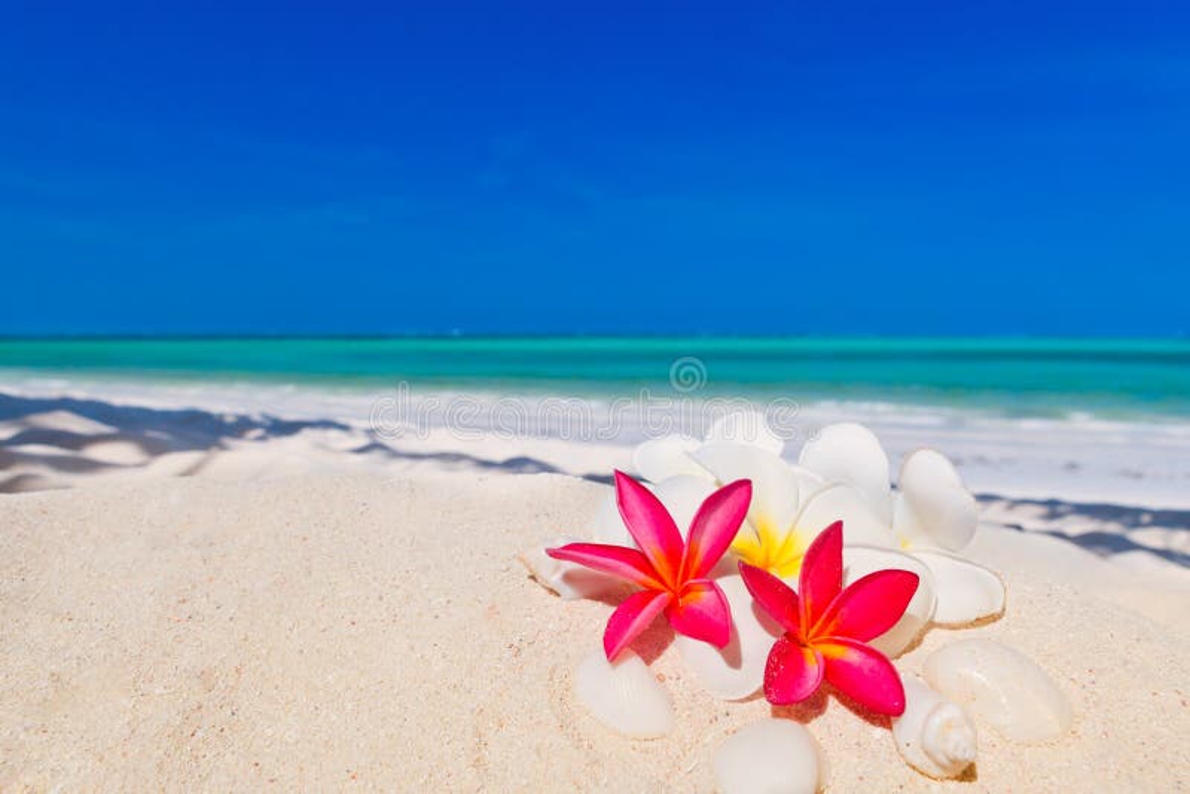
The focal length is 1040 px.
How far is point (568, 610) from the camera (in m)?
0.37
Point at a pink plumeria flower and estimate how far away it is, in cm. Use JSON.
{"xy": [667, 564], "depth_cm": 34.5}
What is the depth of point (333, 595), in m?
0.39
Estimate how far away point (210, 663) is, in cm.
34.7
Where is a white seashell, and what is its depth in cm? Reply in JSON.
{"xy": [1000, 689], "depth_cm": 33.2}
